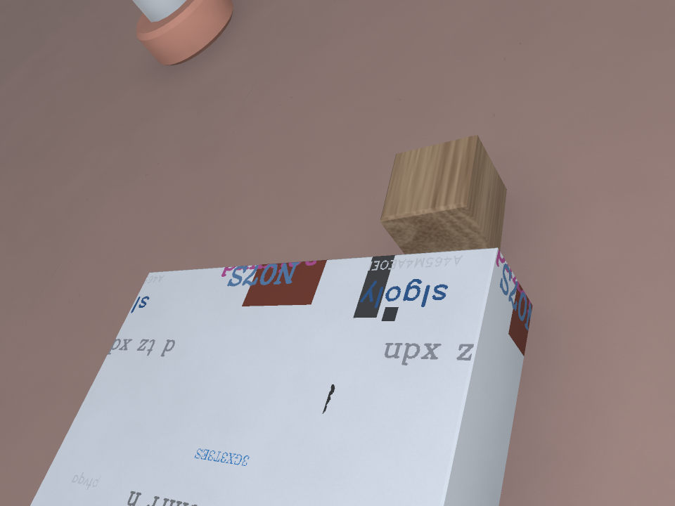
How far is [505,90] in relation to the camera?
338 millimetres

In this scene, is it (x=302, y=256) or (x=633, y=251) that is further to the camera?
(x=302, y=256)

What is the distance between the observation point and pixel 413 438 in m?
0.204

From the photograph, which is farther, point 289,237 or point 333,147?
point 333,147

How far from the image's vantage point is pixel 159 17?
556 mm

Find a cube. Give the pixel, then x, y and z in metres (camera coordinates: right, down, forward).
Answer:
(445, 199), at (0.041, -0.021, 0.260)

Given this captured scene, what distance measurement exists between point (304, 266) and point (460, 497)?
0.114 metres

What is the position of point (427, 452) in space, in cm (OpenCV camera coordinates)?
(2.6, 5.8, 19.9)

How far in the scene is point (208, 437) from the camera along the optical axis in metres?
0.248

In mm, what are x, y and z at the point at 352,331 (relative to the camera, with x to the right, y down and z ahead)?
(5, 28, 242)

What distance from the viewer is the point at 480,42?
1.222ft

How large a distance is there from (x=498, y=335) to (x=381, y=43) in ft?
0.839

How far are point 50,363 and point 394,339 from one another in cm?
26.1

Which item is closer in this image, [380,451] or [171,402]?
[380,451]

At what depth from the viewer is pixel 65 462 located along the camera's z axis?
281 mm

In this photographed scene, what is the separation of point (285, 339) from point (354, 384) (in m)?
0.040

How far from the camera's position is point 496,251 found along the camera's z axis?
231 millimetres

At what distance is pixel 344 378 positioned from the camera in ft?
0.759
